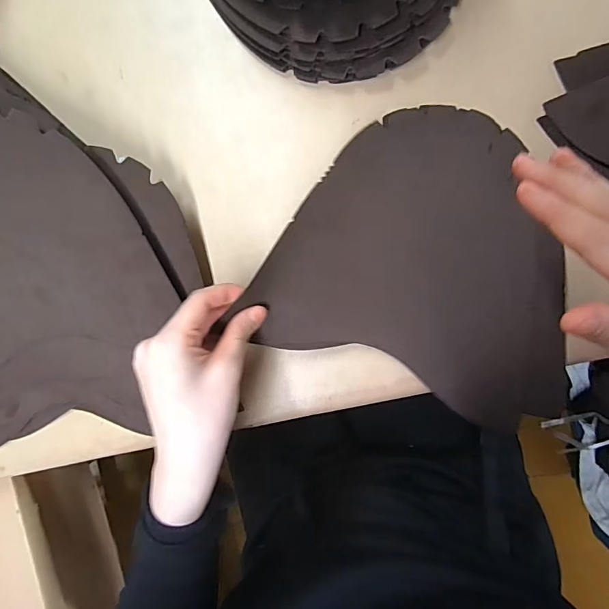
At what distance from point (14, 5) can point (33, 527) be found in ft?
1.654

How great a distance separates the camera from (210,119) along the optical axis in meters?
0.362

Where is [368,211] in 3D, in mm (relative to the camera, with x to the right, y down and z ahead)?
(48, -70, 320)

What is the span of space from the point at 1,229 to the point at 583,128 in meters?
0.437

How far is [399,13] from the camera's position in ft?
0.970

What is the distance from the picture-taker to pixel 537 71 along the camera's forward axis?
0.315 metres

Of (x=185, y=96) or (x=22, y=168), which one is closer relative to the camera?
(x=22, y=168)

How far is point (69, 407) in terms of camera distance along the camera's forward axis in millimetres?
383

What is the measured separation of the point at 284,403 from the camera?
0.358 metres

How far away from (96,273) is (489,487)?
0.415 meters

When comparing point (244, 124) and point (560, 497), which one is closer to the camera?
point (244, 124)

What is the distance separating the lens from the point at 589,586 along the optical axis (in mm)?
1024

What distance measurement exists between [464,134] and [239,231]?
19.0cm

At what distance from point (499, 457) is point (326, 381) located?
0.802 feet

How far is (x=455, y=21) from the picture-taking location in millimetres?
325

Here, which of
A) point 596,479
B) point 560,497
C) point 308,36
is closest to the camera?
point 308,36

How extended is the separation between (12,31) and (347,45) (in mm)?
312

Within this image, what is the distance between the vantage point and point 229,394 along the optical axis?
0.928ft

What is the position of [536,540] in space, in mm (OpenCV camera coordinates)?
(226, 230, 415)

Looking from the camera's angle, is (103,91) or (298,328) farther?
(103,91)

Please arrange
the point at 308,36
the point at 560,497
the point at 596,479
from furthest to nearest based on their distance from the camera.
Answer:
the point at 560,497
the point at 596,479
the point at 308,36

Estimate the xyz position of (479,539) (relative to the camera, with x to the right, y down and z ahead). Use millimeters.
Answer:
(156, 209, 378)

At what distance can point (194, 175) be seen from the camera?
1.190 feet
